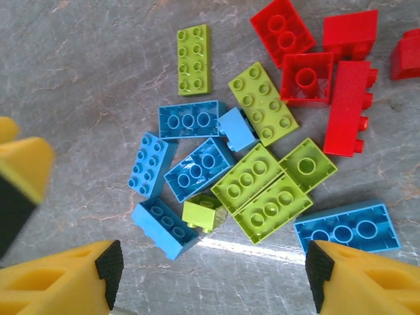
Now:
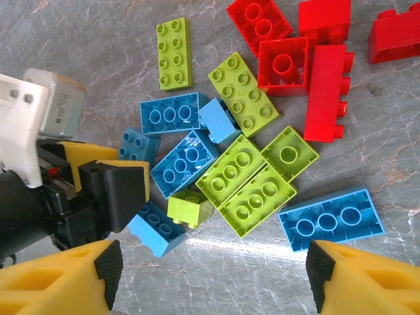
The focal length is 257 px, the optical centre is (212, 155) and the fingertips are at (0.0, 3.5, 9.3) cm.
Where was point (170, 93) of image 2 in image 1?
[188, 99]
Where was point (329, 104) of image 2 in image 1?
[350, 119]
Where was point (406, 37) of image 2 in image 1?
out of view
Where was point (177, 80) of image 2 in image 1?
[196, 86]
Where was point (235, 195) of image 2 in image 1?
[250, 203]
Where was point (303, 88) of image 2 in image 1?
[325, 103]
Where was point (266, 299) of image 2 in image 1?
[277, 305]
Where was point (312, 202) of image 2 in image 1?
[328, 213]
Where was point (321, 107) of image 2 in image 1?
[342, 121]
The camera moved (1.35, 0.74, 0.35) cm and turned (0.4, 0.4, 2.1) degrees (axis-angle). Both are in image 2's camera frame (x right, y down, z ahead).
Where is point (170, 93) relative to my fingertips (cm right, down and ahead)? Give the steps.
Same point in image 1: (188, 99)
Lens distortion: small
With the camera's turn undone = (188, 99) rotated by (-0.4, -0.4, -2.1) degrees = (184, 102)
Shift in x = 184 − 170 = 14 px
Pixels from centre = 184 − 212 = -28 px
Depth = (focal length × move right − pixels from centre × move ahead) / shift = (257 × 1.35 − (-28) × 0.35) / 14 = (346.95 − (-9.8)) / 14 = 356.75 / 14 = 25.5 cm
Right of the camera = (x − centre x) × depth / focal length = (170 − 212) × 25.5 / 257 = -4.2 cm
Down from the camera = (y − centre y) × depth / focal length = (93 − 155) × 25.5 / 257 = -6.2 cm
From the fingertips = (right, down, depth) − fingertips = (-4.2, -6.2, 25.5) − (0.0, 3.5, 9.3) = (-4.2, -9.7, 16.2) cm
Between the fingers? no
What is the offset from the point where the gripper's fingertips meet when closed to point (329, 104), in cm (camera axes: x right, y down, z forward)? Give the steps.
Same point in image 1: (350, 119)
Lens distortion: small
With the camera's turn undone = (350, 119) rotated by (-0.4, -0.4, -2.1) degrees = (346, 116)
Shift in x = 346 − 329 = 17 px
Pixels from centre = 346 − 212 = 134 px
Depth = (focal length × move right − pixels from centre × move ahead) / shift = (257 × 1.35 − 134 × 0.35) / 17 = (346.95 − 46.9) / 17 = 300.05 / 17 = 17.7 cm
Right of the camera = (x − centre x) × depth / focal length = (329 − 212) × 17.7 / 257 = 8.1 cm
Down from the camera = (y − centre y) × depth / focal length = (104 − 155) × 17.7 / 257 = -3.5 cm
From the fingertips = (right, down, depth) − fingertips = (8.1, -3.5, 17.7) − (0.0, 3.5, 9.3) = (8.1, -7.0, 8.4) cm
Between the fingers? no
